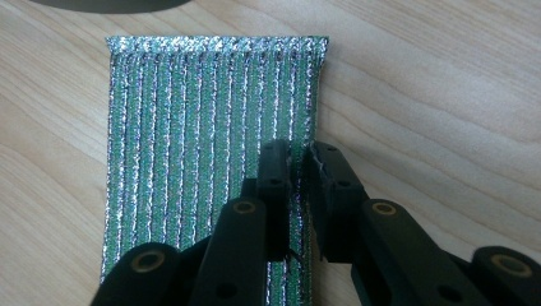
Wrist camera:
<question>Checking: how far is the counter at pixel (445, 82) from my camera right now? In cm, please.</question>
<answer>11.0 cm.</answer>
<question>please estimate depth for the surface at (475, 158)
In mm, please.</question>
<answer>108 mm.</answer>
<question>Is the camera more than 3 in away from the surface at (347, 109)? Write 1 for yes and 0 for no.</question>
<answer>1</answer>
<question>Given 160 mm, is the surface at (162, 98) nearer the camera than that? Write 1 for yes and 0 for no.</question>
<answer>1</answer>
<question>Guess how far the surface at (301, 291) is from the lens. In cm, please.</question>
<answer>9.7 cm.</answer>
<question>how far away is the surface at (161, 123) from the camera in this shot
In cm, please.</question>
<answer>11.1 cm.</answer>
